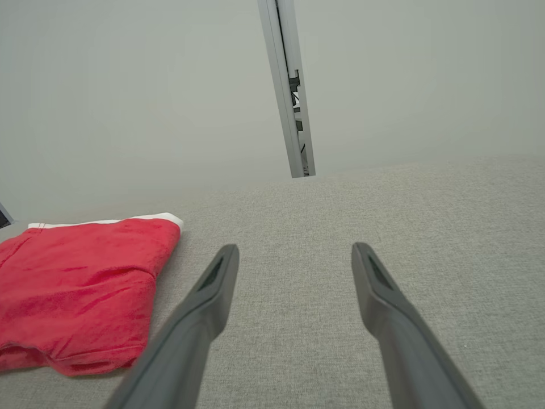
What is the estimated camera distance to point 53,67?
0.725 m

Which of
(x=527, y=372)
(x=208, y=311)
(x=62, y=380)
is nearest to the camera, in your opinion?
(x=208, y=311)

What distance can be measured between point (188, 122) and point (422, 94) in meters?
0.563

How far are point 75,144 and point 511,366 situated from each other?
99.4 cm

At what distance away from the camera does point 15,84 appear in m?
0.756

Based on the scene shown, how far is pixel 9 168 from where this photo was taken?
882 mm

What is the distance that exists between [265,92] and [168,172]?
0.355 metres

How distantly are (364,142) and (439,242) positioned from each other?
503 mm

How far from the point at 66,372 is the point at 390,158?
0.724 m

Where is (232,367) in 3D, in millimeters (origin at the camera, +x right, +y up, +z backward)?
(-27, -111, -184)

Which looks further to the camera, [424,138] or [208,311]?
[424,138]

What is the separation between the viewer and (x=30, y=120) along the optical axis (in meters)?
0.798

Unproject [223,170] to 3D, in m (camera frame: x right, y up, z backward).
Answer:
(-0.134, 0.093, -0.792)

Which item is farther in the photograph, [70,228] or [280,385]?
[70,228]

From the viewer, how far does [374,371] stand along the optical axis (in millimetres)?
162

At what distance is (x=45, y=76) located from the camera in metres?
0.738

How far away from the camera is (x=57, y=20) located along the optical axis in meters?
0.674

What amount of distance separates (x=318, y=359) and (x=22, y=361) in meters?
0.226

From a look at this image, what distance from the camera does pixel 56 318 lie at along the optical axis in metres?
0.207

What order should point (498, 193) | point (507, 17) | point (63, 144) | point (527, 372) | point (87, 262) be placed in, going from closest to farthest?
point (527, 372) → point (87, 262) → point (498, 193) → point (507, 17) → point (63, 144)

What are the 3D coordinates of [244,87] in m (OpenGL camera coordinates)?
(-0.064, 0.273, -0.687)

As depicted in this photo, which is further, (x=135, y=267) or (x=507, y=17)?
(x=507, y=17)

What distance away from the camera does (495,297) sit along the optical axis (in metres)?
0.187
